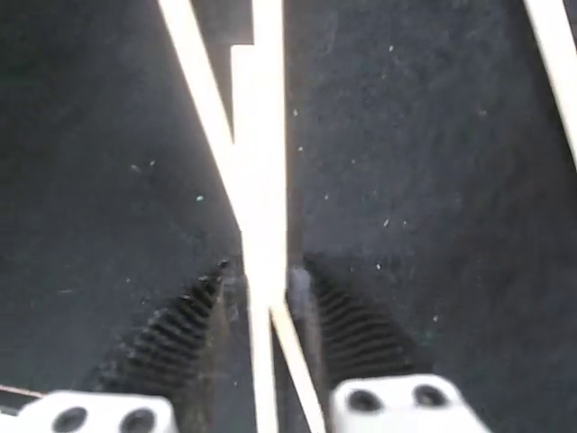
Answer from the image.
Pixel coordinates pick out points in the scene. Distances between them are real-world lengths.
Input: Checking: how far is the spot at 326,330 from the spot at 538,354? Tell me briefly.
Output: About 91mm apart.
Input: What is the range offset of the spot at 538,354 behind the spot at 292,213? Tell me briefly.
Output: Around 25mm, I think.
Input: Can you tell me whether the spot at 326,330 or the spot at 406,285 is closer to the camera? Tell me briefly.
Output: The spot at 326,330 sits closer.
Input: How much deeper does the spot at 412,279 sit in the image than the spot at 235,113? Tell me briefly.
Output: 24mm more distance.
